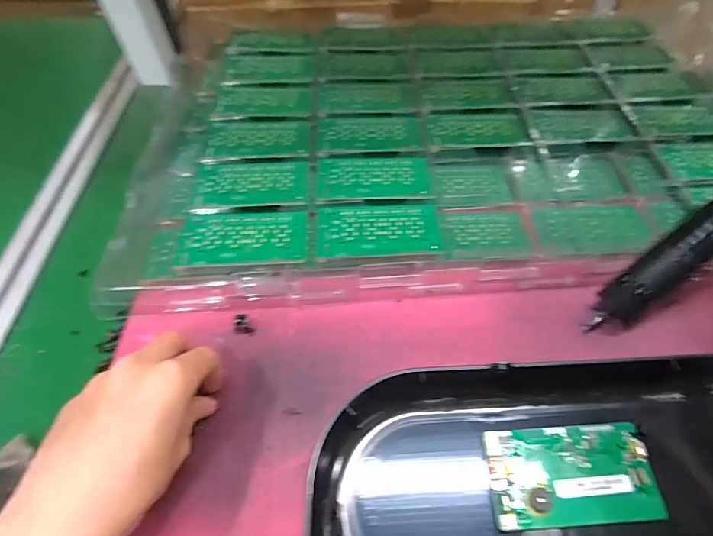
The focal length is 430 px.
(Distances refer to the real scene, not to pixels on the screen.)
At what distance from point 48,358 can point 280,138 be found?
0.287 meters

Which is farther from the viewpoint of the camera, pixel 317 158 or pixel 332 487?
pixel 317 158

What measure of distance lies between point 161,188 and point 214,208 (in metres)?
0.072

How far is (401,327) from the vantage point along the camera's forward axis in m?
0.354

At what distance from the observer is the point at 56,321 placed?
1.241 feet

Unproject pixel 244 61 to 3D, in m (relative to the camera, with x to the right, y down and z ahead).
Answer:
(-0.136, -0.255, 0.559)

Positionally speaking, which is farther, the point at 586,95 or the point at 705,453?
the point at 586,95

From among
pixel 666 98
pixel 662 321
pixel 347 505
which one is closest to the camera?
pixel 347 505

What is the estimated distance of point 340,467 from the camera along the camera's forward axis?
10.88 inches

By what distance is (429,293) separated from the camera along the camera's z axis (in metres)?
0.362

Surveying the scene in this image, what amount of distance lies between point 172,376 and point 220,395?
81mm

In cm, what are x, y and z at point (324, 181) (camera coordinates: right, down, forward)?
(-2.9, -8.2, 42.1)

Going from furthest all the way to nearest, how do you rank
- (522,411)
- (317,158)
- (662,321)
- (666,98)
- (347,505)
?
1. (666,98)
2. (317,158)
3. (662,321)
4. (522,411)
5. (347,505)

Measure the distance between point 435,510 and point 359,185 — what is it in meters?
0.283

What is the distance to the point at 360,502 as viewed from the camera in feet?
0.895

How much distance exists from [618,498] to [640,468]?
2.7 centimetres

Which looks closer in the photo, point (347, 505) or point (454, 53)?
point (347, 505)

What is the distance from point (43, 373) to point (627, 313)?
0.463 metres

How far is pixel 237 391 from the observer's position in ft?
1.075

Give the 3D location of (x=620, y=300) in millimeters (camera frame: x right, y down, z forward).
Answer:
(209, 26, 323)

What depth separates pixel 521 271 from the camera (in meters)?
0.356

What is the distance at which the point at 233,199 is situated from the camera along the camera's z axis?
1.358ft

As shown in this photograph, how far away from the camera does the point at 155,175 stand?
0.442 meters
